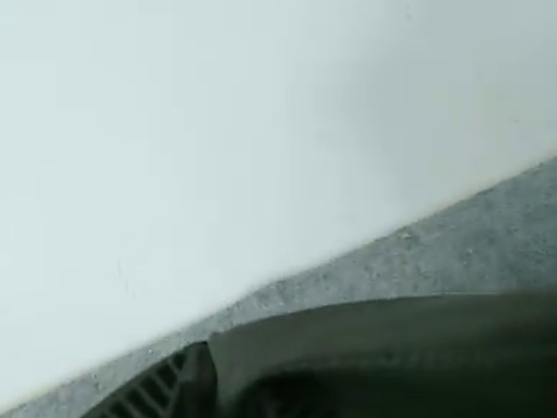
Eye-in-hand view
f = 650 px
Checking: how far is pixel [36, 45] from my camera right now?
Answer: 27.9 cm, roughly.
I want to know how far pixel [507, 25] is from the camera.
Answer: It's 32.3 cm away.
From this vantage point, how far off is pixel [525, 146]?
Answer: 36.2 cm from the camera.
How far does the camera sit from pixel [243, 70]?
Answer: It's about 30.8 cm away.
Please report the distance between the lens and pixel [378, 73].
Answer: It's 32.4 cm away.
